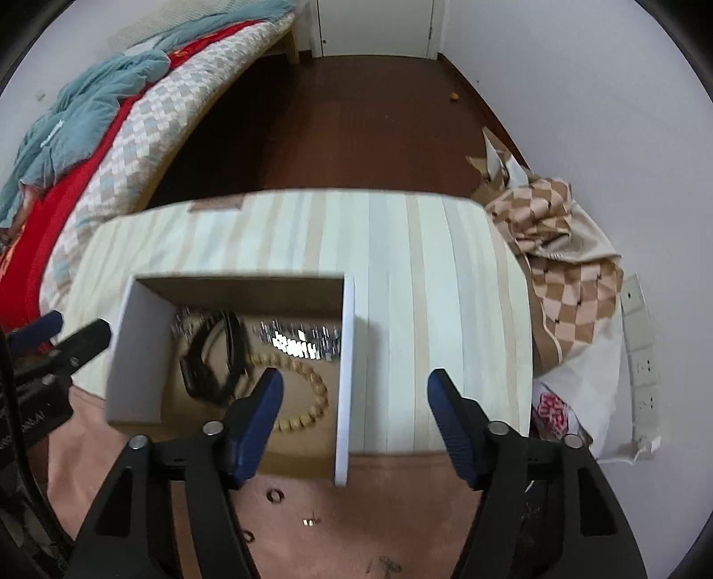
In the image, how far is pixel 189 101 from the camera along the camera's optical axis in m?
0.436

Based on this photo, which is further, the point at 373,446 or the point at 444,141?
the point at 444,141

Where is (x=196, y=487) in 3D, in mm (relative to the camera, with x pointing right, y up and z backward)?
(-38, -45, -47)

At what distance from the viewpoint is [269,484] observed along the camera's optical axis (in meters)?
0.173

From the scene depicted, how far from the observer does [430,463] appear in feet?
0.586

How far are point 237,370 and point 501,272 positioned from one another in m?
0.244

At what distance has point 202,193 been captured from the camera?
2.887 feet

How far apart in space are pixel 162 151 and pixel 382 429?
0.616 metres

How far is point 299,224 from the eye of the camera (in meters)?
0.258

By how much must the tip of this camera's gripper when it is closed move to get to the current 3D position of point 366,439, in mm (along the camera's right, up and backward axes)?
(8, -67, -59)

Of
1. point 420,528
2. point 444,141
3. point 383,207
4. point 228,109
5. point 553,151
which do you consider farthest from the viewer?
point 228,109

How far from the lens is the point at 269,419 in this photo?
0.091 m

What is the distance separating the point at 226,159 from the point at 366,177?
1.997 feet

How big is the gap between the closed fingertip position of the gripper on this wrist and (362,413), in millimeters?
81

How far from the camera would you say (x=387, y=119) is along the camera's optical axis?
40.44 inches

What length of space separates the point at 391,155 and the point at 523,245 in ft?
2.199

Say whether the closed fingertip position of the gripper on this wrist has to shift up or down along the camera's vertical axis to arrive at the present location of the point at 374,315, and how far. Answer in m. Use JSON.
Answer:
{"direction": "up", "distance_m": 0.026}

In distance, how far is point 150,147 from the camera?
36.5 cm

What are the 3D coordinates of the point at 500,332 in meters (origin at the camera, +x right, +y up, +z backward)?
(0.127, -0.026, -0.214)

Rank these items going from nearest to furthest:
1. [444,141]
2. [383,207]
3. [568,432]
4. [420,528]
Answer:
[420,528], [383,207], [568,432], [444,141]

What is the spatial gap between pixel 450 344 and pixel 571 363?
48.3 centimetres

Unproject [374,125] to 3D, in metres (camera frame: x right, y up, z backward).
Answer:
(0.087, 0.759, -1.003)

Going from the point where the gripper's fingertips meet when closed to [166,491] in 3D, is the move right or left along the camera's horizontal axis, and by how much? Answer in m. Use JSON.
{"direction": "left", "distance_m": 0.059}

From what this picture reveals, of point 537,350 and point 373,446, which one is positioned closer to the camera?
point 373,446

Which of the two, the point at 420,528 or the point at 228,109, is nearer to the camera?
the point at 420,528

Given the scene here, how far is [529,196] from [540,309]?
0.243 meters

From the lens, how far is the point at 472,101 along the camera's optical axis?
3.672 ft
